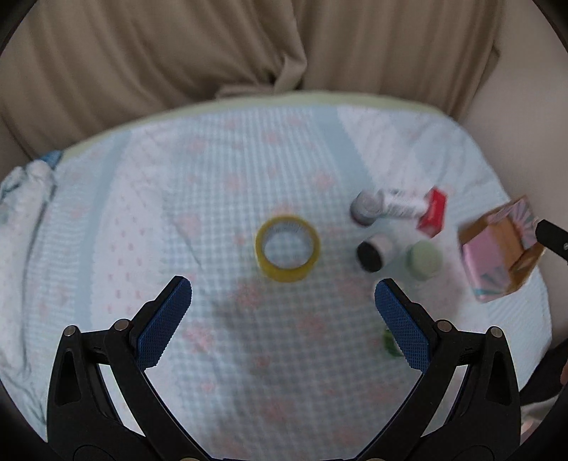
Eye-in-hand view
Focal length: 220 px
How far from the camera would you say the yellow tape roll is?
About 0.355 meters
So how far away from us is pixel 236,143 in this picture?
About 0.465 meters
